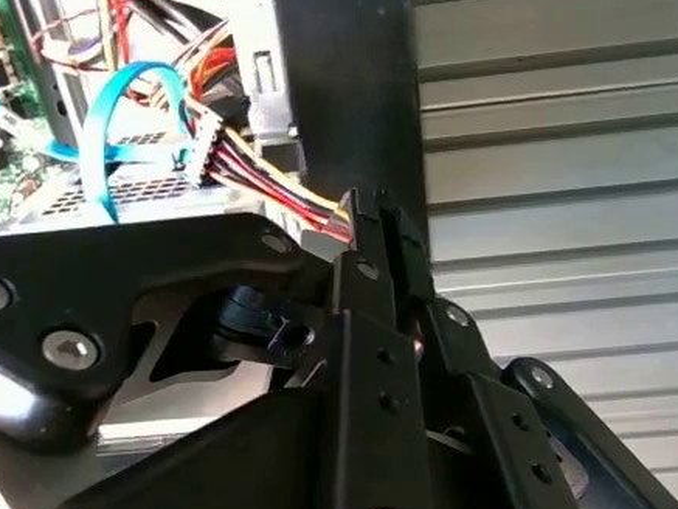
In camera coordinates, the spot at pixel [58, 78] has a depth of 33.1 cm.
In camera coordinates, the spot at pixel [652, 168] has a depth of 36.3 cm.
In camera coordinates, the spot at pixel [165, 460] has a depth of 6.7 cm.
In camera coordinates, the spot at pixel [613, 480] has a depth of 10.4 cm.
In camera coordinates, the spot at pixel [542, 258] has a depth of 39.2 cm.
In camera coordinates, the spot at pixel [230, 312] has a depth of 11.1 cm.
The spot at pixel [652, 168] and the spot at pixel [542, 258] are 8.1 cm apart.
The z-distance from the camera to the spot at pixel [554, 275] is 39.7 cm.
